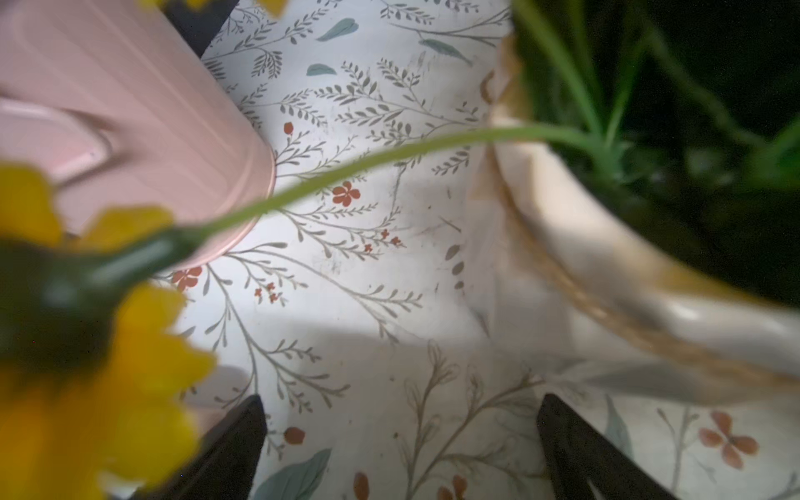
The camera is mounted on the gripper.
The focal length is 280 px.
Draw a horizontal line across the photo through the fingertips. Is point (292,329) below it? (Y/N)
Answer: N.
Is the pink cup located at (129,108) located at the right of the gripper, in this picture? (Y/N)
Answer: N
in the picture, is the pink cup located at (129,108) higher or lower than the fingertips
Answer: Higher.
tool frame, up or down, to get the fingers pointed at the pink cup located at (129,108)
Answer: Up.
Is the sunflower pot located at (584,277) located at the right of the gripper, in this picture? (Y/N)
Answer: Y
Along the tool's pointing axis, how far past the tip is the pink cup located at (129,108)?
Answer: 0.037 m forward.
